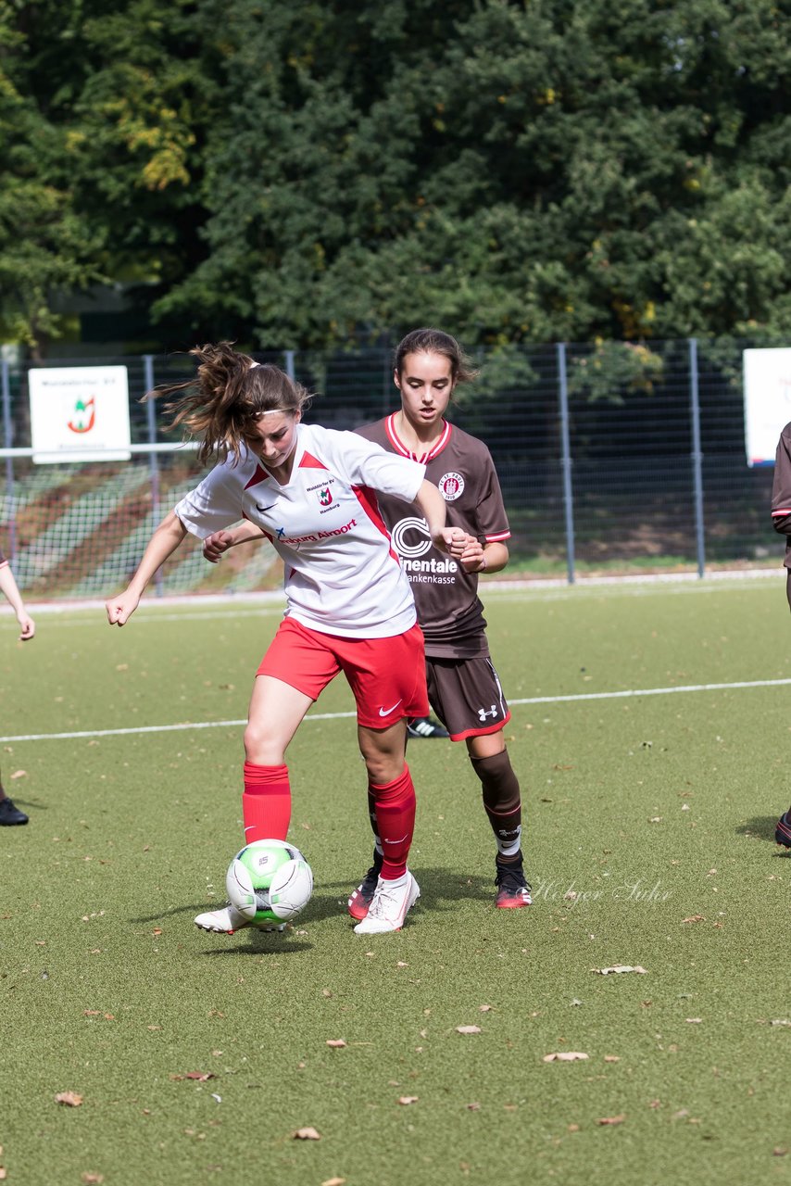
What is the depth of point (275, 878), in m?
9.92
